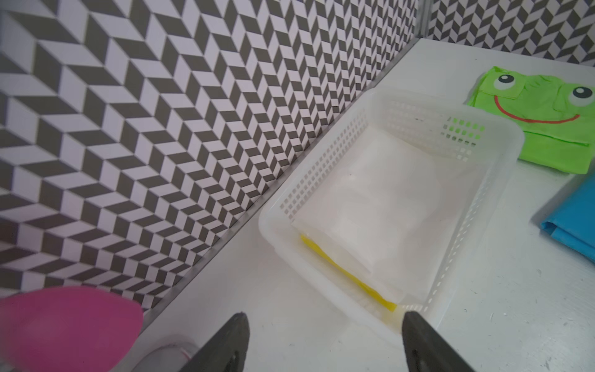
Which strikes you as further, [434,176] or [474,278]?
[434,176]

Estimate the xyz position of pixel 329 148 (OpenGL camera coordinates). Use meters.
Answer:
(0.048, 0.071, -0.386)

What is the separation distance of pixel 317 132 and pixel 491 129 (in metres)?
0.344

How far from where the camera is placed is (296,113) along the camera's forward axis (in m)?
0.470

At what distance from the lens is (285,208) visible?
36.0cm

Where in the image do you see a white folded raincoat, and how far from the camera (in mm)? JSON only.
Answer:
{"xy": [369, 206], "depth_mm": 388}

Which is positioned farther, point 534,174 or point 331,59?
point 331,59

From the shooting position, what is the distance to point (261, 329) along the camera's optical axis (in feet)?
1.102

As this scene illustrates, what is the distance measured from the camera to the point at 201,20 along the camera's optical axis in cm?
27.6

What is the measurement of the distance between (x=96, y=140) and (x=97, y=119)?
1.00 inches

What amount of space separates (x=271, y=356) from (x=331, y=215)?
0.738 feet

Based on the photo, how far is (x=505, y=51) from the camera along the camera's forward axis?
0.568 m

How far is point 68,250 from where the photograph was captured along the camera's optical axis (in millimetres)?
285

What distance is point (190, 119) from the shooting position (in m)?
0.323

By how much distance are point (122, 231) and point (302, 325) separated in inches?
12.36

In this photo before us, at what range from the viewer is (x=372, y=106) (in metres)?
0.445

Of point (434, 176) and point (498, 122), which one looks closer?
point (498, 122)

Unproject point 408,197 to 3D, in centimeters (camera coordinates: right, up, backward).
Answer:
(19.3, -1.3, -38.4)
